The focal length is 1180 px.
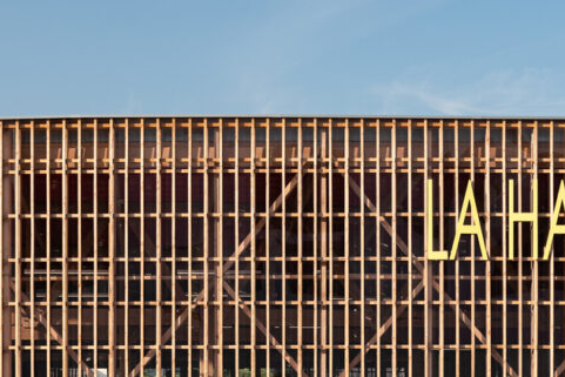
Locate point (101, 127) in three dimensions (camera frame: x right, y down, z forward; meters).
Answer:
(-2.78, -0.93, 18.44)

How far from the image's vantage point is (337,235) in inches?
712

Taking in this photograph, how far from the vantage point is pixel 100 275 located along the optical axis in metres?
18.2

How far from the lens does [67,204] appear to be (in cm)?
1823

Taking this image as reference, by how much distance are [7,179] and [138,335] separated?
3.15 meters

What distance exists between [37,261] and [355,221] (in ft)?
16.1

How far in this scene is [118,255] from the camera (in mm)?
18408

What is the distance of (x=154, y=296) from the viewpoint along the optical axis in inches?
715

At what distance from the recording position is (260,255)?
1814 cm

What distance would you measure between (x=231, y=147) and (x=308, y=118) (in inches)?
49.8

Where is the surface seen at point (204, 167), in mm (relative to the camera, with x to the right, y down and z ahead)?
(-1180, -319, 18193)

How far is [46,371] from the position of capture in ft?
59.1

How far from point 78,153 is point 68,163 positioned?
0.71 feet

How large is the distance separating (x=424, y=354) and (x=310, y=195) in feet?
9.78

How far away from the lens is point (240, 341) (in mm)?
17958

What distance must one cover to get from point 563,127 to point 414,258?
3.07m

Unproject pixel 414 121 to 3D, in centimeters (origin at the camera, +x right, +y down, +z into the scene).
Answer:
(202, -102, 1807)

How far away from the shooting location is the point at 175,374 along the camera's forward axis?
1786cm
